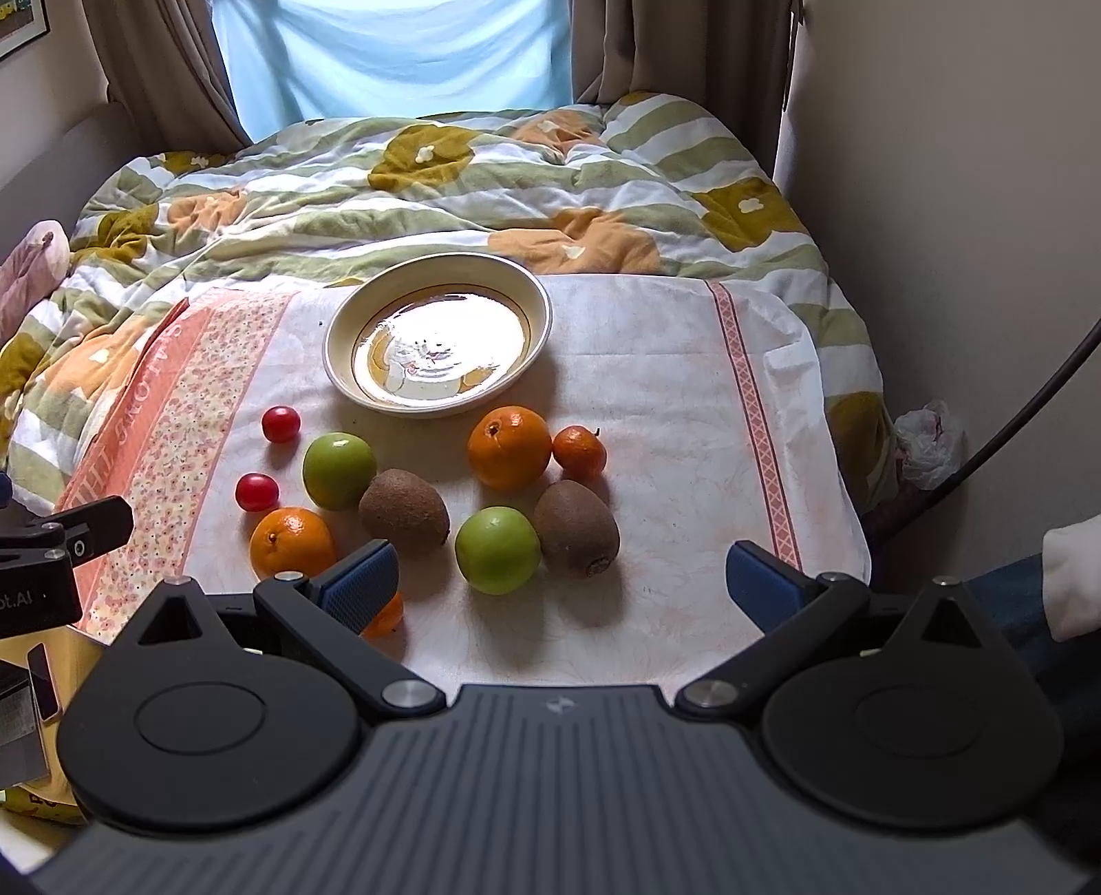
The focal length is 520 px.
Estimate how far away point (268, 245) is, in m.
0.895
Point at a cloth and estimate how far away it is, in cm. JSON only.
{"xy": [697, 380], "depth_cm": 42.8}
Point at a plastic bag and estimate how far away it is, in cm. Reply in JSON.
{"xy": [930, 436], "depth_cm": 69.8}
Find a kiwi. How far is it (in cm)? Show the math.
Pixel: (575, 527)
Opposite edges: (540, 540), (613, 516)
Size in the image = √((613 − 540)² + (540 − 516)²) = 77 px
Real size ≈ 4.8 cm
Distance = focal length × real size ÷ size in the image = 520 × 4.8 ÷ 77 = 32.4 cm
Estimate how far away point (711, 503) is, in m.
0.357
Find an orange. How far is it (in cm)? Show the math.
Pixel: (510, 443)
Opposite edges: (468, 458), (550, 437)
Size in the image = √((550 − 468)² + (458 − 437)²) = 85 px
Real size ≈ 5.8 cm
Distance = focal length × real size ÷ size in the image = 520 × 5.8 ÷ 85 = 35.5 cm
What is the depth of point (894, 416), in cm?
87.7
